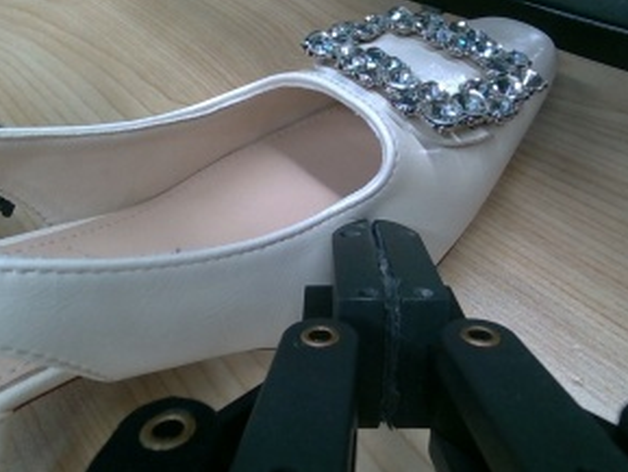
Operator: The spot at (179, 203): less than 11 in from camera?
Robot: Yes
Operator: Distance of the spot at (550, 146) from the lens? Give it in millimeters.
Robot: 142 mm, roughly.
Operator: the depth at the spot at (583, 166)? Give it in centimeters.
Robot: I'd estimate 13.5 cm.
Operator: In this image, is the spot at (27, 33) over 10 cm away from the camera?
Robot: Yes
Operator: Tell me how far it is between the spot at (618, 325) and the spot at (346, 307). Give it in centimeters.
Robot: Straight line: 7.5 cm.
